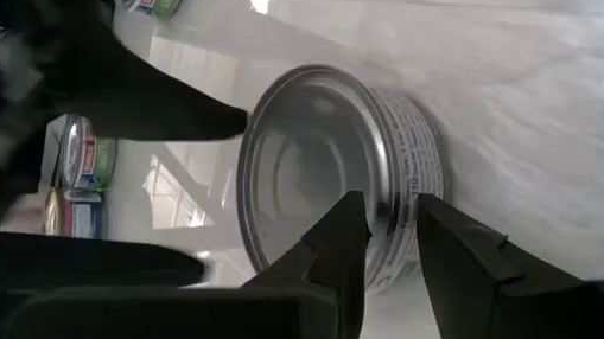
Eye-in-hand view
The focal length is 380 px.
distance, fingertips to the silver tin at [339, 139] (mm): 28
